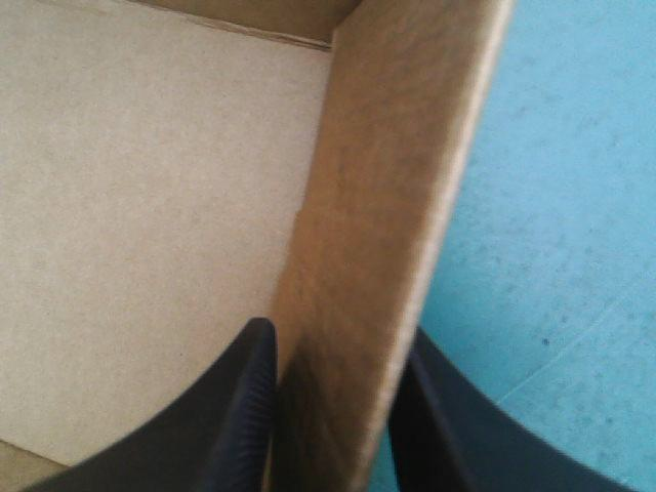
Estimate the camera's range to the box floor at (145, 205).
~0.188 m.
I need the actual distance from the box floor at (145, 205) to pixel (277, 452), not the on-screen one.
~0.105 m.
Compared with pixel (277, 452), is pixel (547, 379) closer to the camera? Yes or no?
No.
